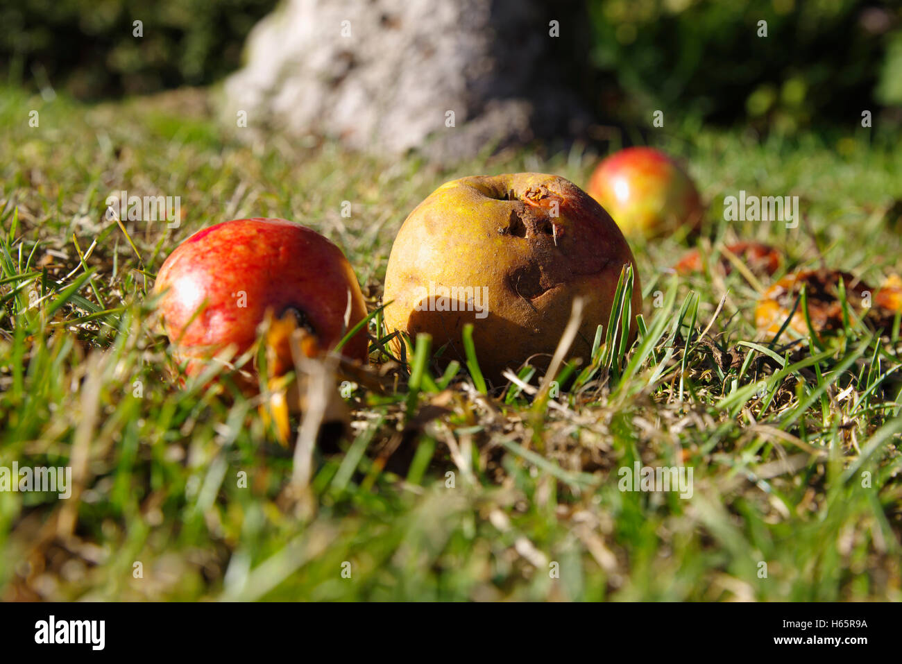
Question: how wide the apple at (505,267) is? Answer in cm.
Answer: 7.8

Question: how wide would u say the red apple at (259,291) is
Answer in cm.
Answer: 6.2

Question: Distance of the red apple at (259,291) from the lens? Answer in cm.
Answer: 30.3

